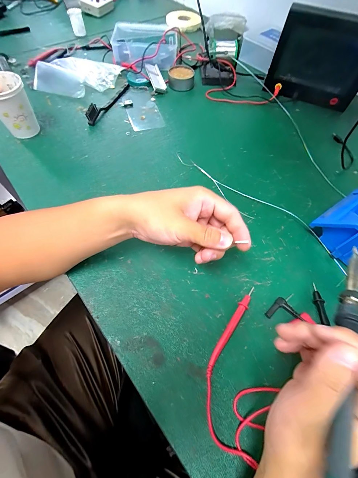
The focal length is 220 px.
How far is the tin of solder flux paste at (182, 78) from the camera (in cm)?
55.3
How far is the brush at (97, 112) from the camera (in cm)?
50.0
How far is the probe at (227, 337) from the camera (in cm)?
28.9
